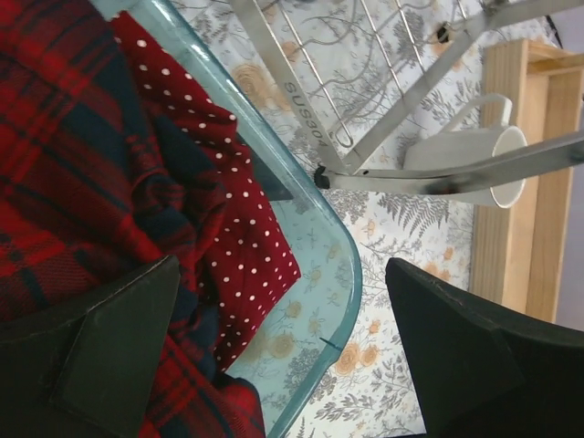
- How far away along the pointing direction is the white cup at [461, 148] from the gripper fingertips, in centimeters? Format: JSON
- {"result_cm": 21.1}
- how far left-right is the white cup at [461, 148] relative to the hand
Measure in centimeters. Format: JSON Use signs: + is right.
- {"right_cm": 18.1}
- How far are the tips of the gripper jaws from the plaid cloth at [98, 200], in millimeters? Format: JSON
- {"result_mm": 79}
